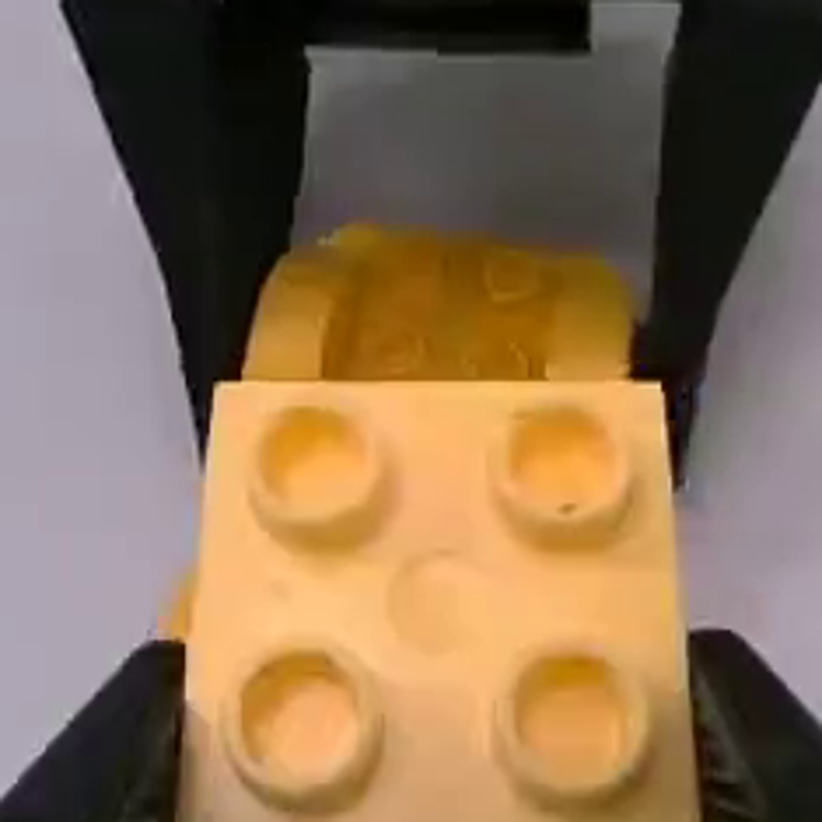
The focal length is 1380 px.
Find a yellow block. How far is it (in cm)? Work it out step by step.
Pixel: (442, 816)
Opposite edges: (190, 708), (687, 708)
Apparent size = 687 - 190 = 497 px
True size ~ 3.0 cm
Distance = focal length * true size / apparent size = 1380 * 3.0 / 497 = 8.3 cm
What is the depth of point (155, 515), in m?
0.221
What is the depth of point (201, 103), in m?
0.184
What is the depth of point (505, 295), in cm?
19.9
